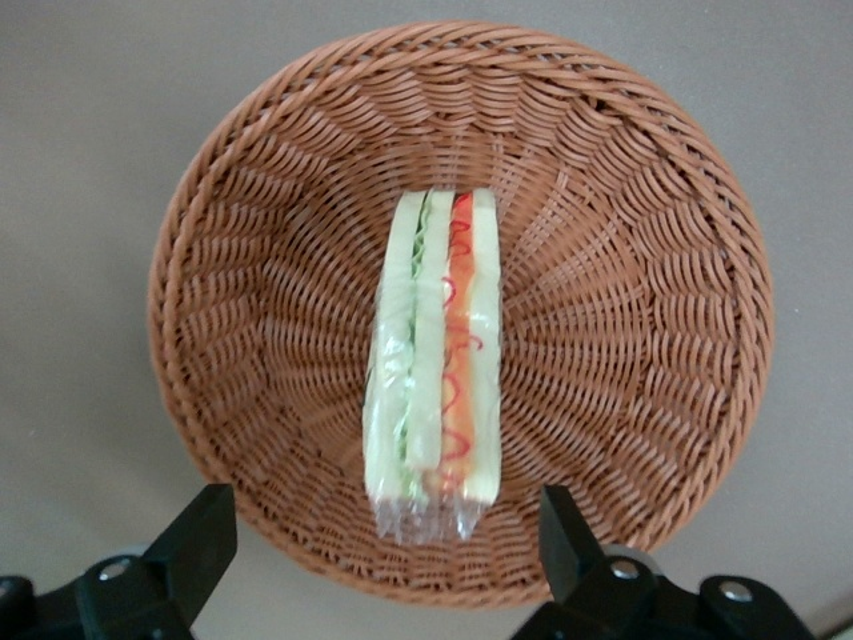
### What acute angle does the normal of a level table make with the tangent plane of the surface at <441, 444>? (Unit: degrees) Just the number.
54

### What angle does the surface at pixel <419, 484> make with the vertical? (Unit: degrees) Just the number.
74

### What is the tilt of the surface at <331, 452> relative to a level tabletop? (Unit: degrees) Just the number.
15

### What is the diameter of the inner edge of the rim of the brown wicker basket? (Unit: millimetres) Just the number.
272

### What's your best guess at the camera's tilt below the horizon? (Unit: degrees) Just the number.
73

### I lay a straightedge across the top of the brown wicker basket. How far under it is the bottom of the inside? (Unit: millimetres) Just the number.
46

